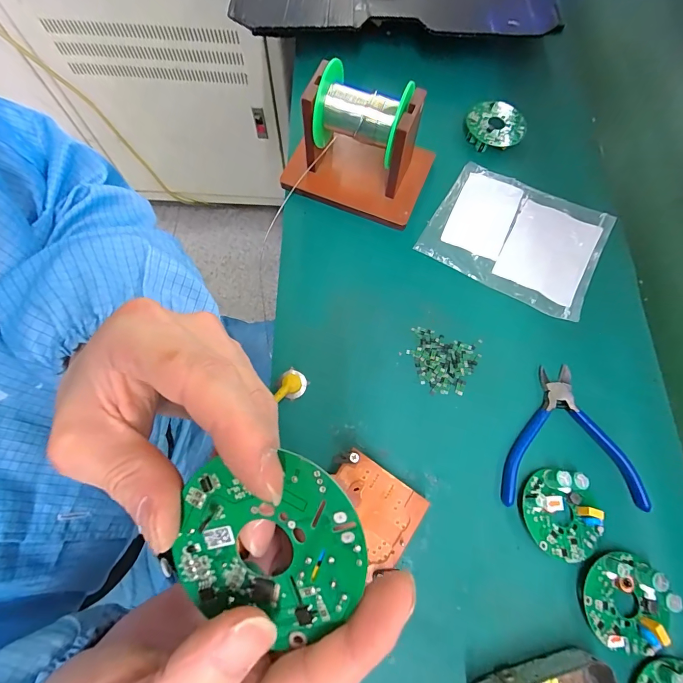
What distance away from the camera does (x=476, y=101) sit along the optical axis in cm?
41.0

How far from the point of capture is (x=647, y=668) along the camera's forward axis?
0.842ft

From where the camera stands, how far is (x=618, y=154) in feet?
1.32

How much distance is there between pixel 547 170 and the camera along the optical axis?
39.1 centimetres

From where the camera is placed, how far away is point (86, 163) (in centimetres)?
28.6

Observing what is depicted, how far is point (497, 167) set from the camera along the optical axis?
1.297ft

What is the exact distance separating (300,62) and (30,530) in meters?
0.52

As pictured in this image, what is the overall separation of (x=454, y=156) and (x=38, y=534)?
1.576 ft

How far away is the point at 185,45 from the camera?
0.73 metres

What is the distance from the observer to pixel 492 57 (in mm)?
417

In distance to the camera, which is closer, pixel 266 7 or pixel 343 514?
pixel 343 514

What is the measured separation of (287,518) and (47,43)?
1.04 meters

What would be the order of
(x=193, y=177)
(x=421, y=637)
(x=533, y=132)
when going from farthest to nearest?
(x=193, y=177) > (x=533, y=132) > (x=421, y=637)

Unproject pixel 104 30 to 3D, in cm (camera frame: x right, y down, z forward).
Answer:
(-45.4, -59.6, 70.6)

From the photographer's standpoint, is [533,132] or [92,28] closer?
[533,132]

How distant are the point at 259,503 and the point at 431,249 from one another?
306 mm

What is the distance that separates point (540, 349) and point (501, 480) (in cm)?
12.1

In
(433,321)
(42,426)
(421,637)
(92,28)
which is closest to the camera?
(42,426)

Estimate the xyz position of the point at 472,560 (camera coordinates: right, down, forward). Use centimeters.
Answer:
(10.0, 16.7, 28.2)

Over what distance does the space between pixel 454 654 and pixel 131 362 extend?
0.30m

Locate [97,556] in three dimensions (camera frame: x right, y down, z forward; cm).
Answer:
(-18.1, 15.9, 27.3)

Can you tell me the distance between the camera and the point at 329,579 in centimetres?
11.6

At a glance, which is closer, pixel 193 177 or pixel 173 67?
pixel 173 67
